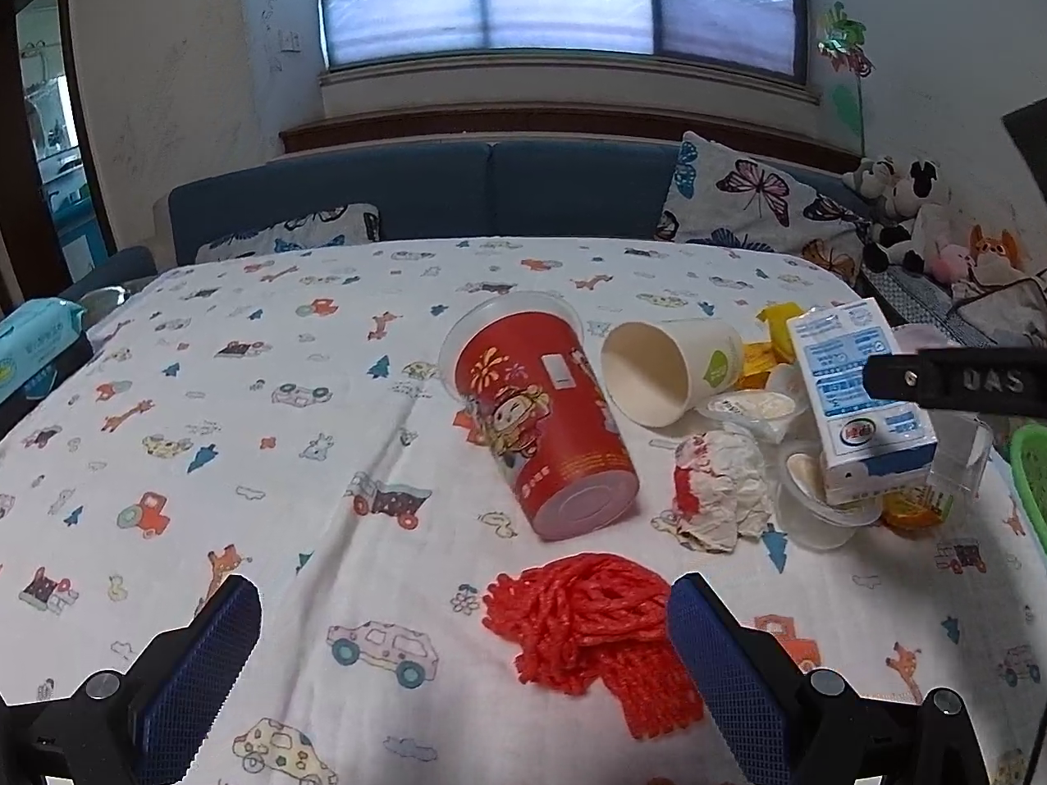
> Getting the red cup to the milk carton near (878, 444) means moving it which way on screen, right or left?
Right
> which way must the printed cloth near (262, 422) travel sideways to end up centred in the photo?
Right
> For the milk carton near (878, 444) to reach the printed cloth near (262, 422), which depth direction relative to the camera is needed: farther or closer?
Farther
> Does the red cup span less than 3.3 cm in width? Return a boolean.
False
